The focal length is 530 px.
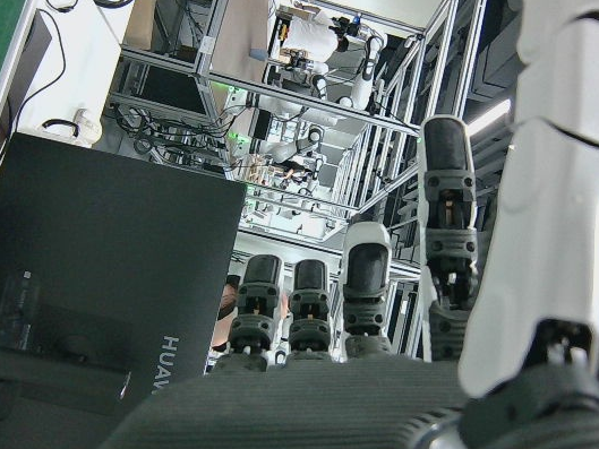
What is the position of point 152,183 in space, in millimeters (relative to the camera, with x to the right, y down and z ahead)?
(-190, -53, 690)

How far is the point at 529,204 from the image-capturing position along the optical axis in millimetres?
75

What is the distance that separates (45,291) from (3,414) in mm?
161

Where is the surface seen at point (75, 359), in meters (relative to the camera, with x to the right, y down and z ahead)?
(-0.280, 0.169, 0.670)

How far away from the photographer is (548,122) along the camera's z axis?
7.7 cm

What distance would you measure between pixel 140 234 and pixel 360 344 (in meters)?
0.537

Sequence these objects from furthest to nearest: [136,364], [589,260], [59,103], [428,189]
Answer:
[59,103] → [136,364] → [428,189] → [589,260]

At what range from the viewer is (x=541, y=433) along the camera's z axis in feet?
0.189

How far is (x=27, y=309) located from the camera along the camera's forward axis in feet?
2.223

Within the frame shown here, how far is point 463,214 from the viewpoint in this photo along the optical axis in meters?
0.168

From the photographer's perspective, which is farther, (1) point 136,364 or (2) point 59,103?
(2) point 59,103

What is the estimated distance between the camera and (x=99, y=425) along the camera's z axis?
67.0 cm

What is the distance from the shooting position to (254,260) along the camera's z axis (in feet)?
0.721

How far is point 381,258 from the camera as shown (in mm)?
197

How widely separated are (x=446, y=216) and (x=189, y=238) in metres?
0.548

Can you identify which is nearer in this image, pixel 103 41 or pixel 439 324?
pixel 439 324

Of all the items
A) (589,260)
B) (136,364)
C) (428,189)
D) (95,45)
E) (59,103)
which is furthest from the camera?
(95,45)

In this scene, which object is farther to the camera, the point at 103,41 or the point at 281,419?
the point at 103,41

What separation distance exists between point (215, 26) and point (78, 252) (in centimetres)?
184.9

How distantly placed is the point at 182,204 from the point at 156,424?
623 millimetres

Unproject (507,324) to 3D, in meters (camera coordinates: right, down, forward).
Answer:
(0.029, 0.014, 0.073)

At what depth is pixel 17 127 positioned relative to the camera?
0.877m

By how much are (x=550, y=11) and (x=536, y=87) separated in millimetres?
13
